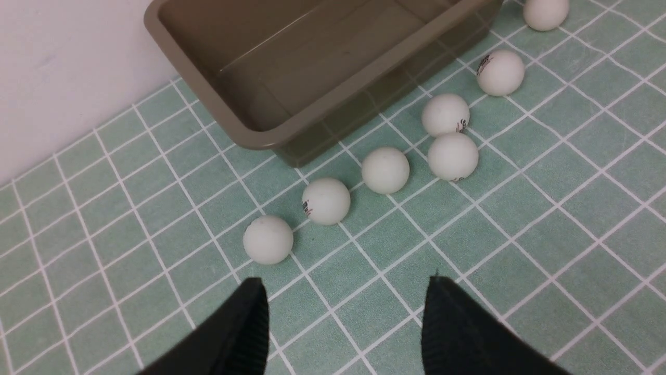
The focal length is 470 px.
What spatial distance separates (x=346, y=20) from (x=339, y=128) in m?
0.17

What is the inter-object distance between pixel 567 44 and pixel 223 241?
1.208ft

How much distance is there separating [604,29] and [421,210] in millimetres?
258

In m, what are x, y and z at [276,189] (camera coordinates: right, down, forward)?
(-0.054, -0.004, 0.425)

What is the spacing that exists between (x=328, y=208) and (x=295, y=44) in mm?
230

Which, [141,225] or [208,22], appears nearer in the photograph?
[141,225]

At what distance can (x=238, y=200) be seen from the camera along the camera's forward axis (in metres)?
0.43

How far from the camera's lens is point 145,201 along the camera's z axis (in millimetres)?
445

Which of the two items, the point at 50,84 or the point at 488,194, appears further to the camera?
the point at 50,84

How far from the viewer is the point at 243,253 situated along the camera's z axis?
0.40 meters

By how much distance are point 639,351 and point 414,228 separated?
0.562ft

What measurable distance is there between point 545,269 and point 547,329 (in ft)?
0.15

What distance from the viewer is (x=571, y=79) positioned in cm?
42.7

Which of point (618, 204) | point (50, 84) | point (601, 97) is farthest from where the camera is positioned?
point (50, 84)

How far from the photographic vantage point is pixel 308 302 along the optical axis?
0.37 meters

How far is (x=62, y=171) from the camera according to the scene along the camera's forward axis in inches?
19.01

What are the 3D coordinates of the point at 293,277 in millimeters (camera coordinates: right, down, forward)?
(-34, 68, 379)

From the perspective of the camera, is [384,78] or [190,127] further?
[190,127]

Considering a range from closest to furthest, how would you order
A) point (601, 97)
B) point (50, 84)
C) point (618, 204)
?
point (618, 204)
point (601, 97)
point (50, 84)

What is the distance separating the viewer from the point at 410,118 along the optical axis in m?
0.44

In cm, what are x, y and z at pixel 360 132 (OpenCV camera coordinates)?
(2.4, -5.8, 44.0)

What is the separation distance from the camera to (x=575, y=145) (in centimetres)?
39.3

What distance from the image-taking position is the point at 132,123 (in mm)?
499
